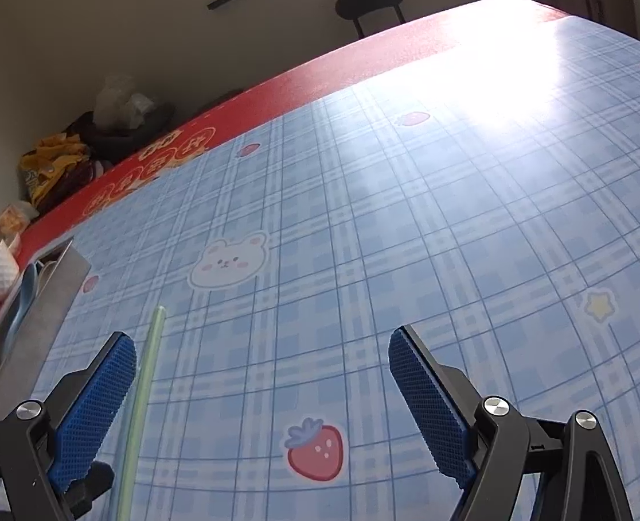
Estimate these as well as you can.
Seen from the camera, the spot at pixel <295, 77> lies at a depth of 0.49m.
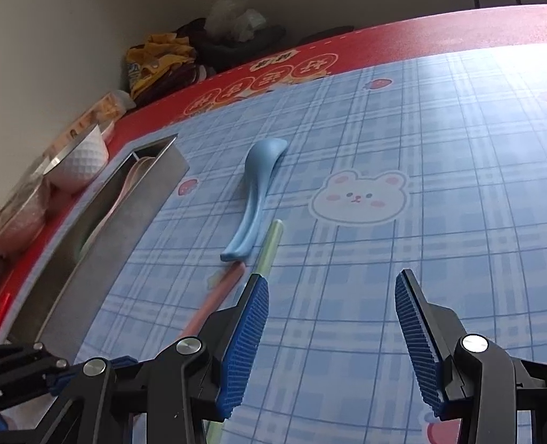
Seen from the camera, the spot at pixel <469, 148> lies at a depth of 0.19m.
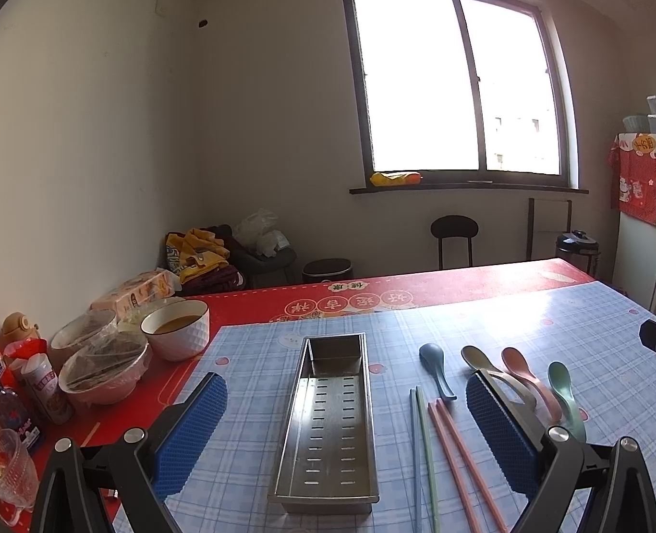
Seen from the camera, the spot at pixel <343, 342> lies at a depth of 0.45m.
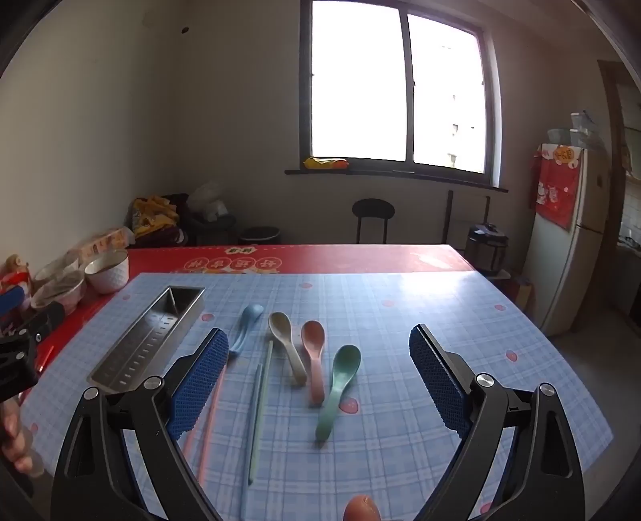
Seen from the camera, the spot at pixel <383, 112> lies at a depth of 1.32m.
